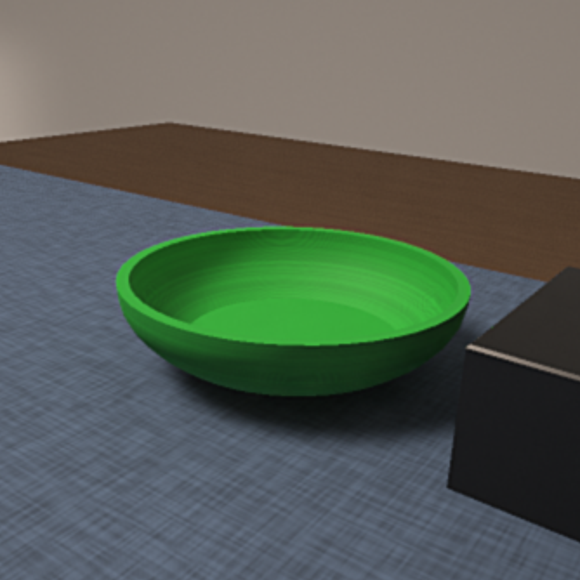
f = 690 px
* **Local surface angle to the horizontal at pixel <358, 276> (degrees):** 50 deg
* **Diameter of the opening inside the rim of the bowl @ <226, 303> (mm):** 123 mm
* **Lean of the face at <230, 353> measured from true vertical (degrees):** 8 deg
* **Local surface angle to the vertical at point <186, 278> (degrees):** 35 deg
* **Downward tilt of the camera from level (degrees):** 20 deg
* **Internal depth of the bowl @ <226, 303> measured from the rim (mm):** 27 mm
